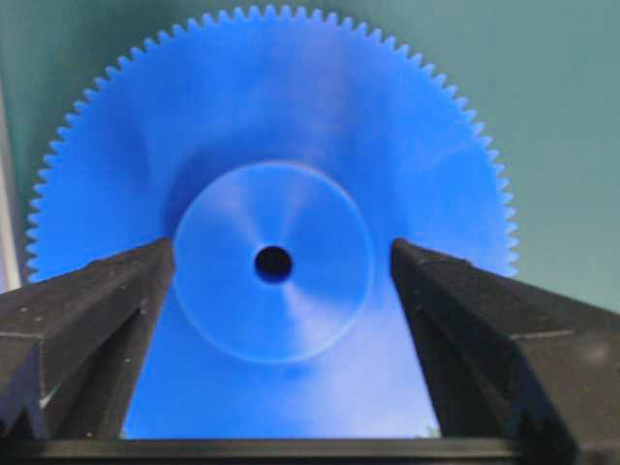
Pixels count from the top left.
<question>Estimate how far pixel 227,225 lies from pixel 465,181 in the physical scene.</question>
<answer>7.8 centimetres</answer>
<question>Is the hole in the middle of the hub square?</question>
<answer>No, the hole in the middle of the hub is round.</answer>
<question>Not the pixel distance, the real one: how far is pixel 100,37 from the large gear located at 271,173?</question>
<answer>7.4 centimetres</answer>
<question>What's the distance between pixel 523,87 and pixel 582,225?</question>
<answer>5.1 centimetres</answer>
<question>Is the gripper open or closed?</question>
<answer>The gripper is open, with a wide gap between its fingers.</answer>
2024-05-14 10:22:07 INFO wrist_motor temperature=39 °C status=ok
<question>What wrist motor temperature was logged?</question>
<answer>The logged wrist motor temperature was 39 °C.</answer>
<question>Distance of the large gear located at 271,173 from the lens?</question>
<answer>19.5 centimetres</answer>
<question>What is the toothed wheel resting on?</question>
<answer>It appears to be lying on a dark green surface.</answer>
